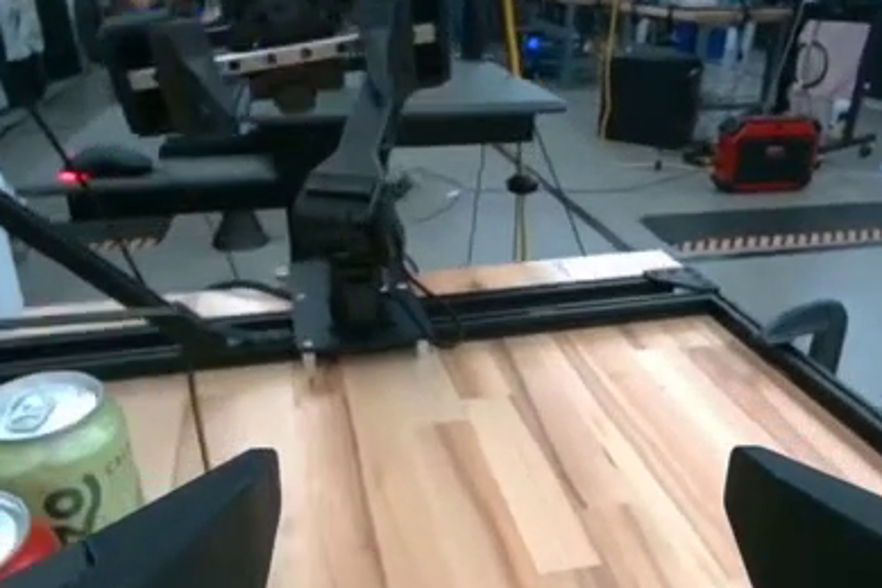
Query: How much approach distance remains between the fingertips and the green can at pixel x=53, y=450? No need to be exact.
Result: 7 inches.
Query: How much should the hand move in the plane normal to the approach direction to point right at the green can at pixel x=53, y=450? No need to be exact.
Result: 7 inches to the left, 4 inches down.
